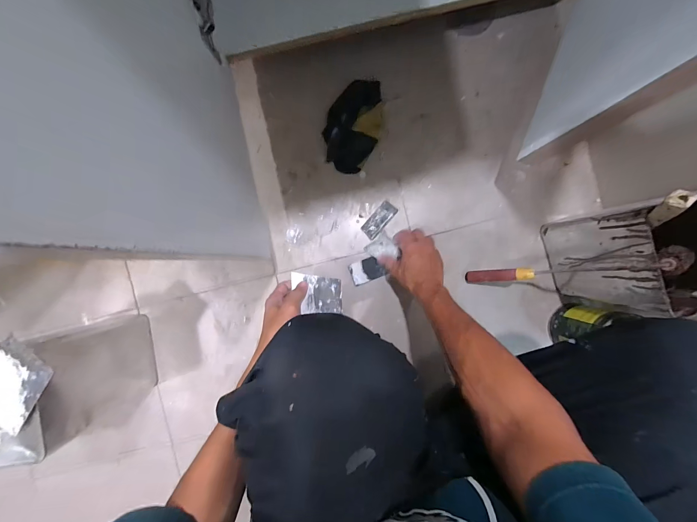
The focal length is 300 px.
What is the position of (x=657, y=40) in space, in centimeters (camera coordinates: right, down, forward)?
(32.3, -23.1, 31.5)

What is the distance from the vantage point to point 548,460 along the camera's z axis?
0.237m

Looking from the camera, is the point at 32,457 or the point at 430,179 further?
the point at 430,179

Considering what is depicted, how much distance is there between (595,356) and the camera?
0.973 feet

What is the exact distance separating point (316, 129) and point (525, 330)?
0.600 metres

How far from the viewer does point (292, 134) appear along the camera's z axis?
611 millimetres

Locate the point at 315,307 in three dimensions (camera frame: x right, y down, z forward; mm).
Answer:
(-55, 77, 503)

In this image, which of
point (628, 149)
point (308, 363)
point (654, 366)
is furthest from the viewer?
point (628, 149)

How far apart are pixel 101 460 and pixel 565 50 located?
138.1cm

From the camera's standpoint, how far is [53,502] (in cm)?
74.5

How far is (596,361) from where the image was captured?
29.4cm

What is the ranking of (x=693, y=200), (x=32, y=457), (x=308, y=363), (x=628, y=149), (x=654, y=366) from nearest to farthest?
(x=308, y=363) < (x=654, y=366) < (x=693, y=200) < (x=32, y=457) < (x=628, y=149)

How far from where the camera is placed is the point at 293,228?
24.80 inches

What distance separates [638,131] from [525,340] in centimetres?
42.8

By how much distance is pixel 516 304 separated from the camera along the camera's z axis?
0.637m

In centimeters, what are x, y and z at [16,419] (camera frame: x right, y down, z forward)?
(-43.9, 21.0, 39.9)

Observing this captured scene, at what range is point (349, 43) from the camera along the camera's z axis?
602 mm

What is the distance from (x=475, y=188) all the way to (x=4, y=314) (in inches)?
40.03

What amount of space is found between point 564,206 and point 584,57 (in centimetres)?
28.7

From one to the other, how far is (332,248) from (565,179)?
51.1cm

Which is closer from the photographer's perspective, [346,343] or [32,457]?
[346,343]

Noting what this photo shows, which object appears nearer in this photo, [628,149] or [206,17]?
[206,17]

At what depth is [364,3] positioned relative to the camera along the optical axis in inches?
22.82
